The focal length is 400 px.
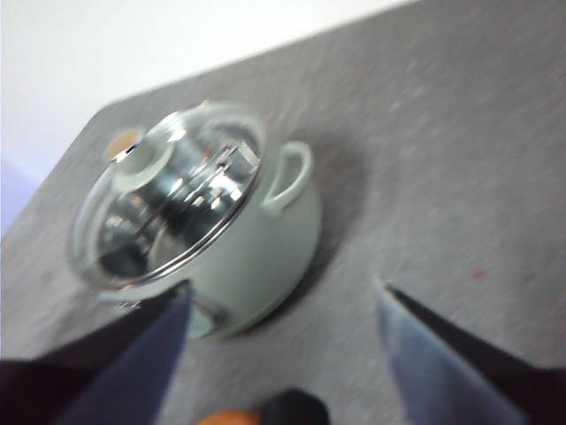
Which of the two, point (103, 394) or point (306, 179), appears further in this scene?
point (306, 179)

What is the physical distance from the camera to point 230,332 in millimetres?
381

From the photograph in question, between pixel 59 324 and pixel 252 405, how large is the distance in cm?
36.6

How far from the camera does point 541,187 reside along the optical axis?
14.13 inches

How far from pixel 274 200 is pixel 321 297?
0.399 ft

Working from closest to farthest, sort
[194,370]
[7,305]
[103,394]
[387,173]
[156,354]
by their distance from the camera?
1. [103,394]
2. [156,354]
3. [194,370]
4. [387,173]
5. [7,305]

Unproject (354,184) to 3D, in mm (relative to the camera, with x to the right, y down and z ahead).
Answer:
(75, -31, 469)

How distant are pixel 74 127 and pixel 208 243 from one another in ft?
3.432

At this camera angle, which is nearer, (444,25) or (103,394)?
(103,394)

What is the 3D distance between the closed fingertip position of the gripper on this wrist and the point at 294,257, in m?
0.243

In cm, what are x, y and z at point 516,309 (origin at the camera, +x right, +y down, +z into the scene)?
(17.4, 7.6, 30.9)

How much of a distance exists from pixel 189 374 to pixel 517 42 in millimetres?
535

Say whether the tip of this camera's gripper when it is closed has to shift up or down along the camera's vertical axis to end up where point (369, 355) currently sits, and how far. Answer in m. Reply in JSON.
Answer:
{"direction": "down", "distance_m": 0.097}

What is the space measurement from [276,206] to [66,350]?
261 millimetres

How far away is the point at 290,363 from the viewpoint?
371 millimetres

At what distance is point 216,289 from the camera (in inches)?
13.42

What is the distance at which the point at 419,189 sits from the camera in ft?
1.377

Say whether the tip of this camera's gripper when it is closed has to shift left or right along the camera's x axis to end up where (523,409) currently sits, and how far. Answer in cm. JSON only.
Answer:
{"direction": "right", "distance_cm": 3.9}

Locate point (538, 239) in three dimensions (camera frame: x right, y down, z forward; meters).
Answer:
(0.206, 0.024, 0.332)

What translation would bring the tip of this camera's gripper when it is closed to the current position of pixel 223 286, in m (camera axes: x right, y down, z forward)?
(-0.057, 0.039, 0.208)

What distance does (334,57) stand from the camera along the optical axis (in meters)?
0.665

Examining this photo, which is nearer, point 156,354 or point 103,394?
point 103,394

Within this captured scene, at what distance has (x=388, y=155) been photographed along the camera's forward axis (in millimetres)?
472

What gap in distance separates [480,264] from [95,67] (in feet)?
3.188

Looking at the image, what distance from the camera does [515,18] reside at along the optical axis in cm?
51.2

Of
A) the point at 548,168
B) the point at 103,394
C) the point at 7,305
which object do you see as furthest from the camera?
the point at 7,305

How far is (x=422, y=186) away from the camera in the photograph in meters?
0.421
